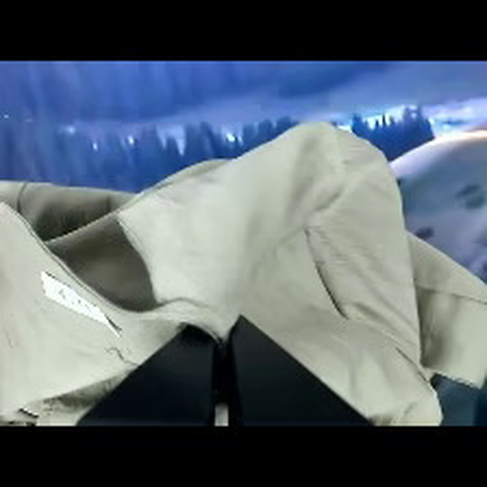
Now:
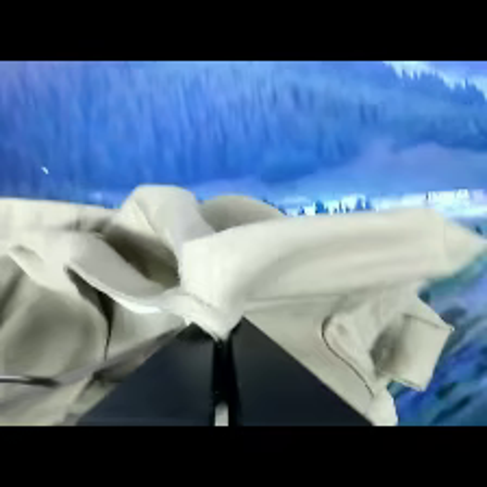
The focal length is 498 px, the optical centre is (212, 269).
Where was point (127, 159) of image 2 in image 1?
[76, 111]
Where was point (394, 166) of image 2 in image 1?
[435, 93]
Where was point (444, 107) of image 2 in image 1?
out of view
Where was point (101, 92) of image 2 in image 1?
out of view
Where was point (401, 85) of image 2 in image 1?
out of view
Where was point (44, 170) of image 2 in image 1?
out of view
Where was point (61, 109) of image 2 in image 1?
out of view
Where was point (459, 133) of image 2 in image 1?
out of view
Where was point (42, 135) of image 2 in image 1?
out of view
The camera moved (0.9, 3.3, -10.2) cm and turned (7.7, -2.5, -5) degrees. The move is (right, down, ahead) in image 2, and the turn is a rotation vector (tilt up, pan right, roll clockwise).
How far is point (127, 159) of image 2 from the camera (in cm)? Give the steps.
Same point in image 1: (76, 111)
Lens distortion: small
Corrected for the turn = (76, 111) rotated by (-7.7, 2.5, 5) degrees = (114, 174)
Parallax in y = 174 − 159 = 15 px
Pixels from centre = 174 − 269 = -95 px
Depth = (focal length × move down − pixels from centre × move ahead) / parallax = (498 × 3.3 − (-95) × (-10.2)) / 15 = (1643.4 − 969) / 15 = 674.4 / 15 = 45.0 cm
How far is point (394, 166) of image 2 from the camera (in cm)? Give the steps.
Same point in image 1: (435, 93)
Lens distortion: small
Corrected for the turn = (435, 93) rotated by (-7.7, 2.5, 5) degrees = (465, 183)
Parallax in x = 465 − 394 = 71 px
Pixels from centre = 465 − 212 = 253 px
Depth = (focal length × move right − pixels from centre × move ahead) / parallax = (498 × 0.9 − 253 × (-10.2)) / 71 = (448.2 − (-2580.6)) / 71 = 3028.8 / 71 = 42.7 cm
